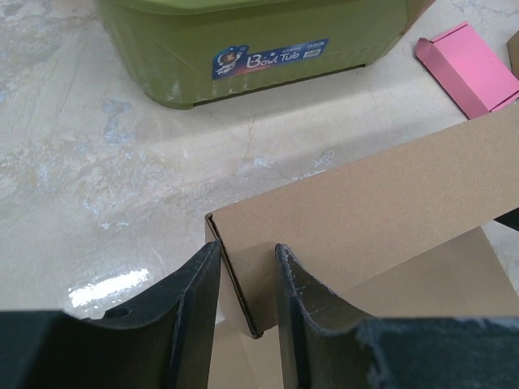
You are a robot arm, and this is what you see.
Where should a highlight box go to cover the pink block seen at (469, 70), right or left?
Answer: right
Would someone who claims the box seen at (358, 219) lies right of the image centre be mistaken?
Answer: no
